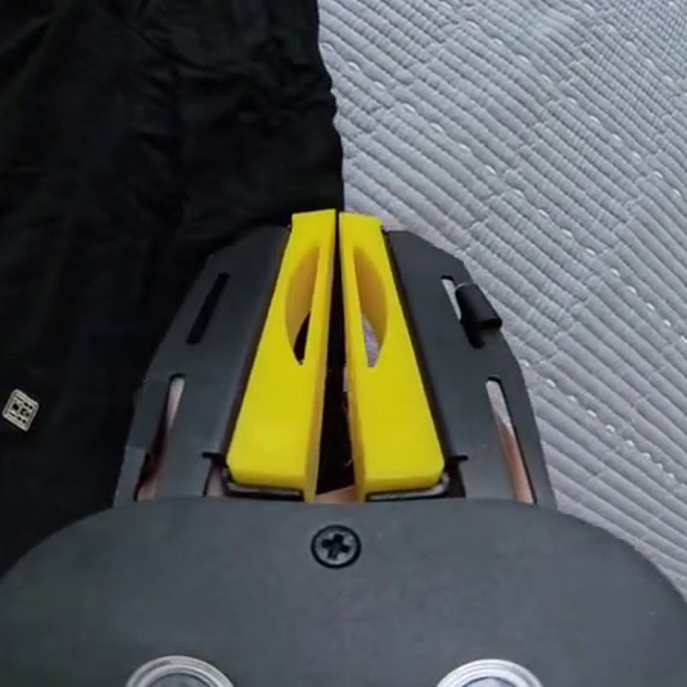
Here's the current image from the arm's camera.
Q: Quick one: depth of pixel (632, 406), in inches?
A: 8.8
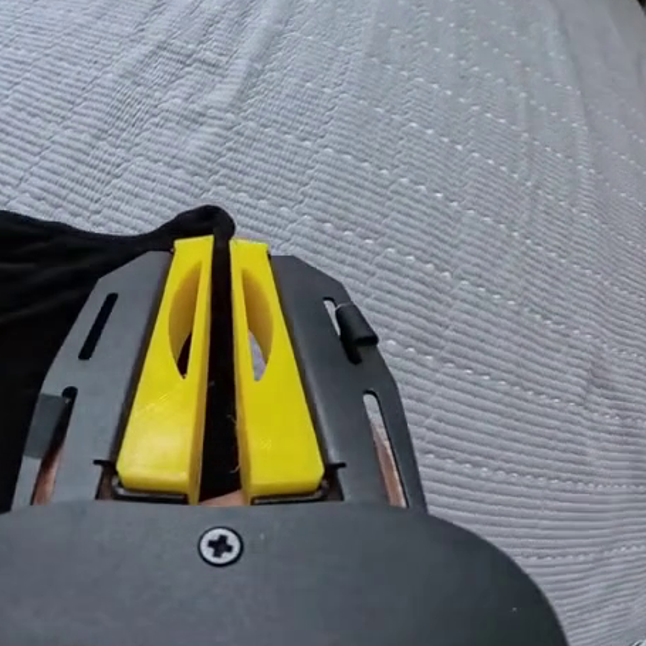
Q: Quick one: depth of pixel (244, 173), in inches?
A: 11.6
